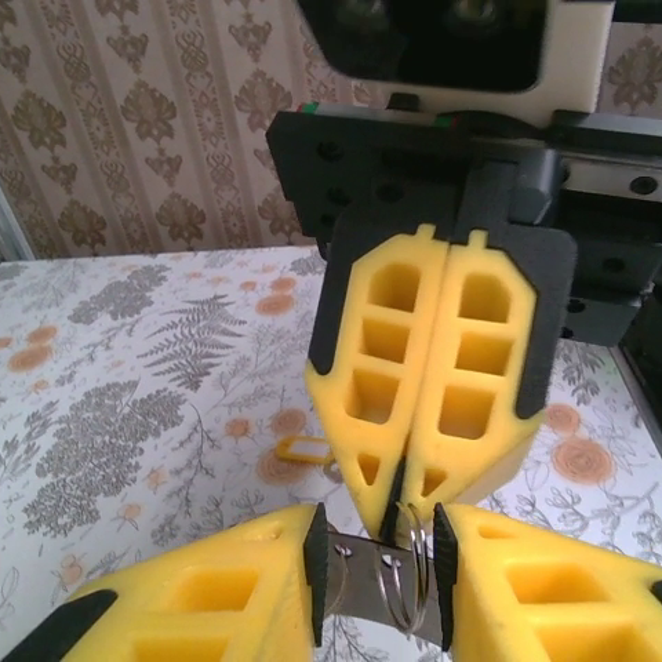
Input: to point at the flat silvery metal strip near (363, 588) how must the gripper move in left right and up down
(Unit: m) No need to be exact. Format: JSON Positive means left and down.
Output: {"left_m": 0.00, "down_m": 0.02}
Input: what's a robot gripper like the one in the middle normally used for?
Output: It's used to grasp and hold objects so a robot can move them.
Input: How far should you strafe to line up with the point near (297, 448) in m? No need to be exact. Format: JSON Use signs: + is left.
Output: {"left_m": 0.06}
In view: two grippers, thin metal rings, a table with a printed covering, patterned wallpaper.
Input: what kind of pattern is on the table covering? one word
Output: Floral
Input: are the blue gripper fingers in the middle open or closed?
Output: closed, but they're yellow, not blue
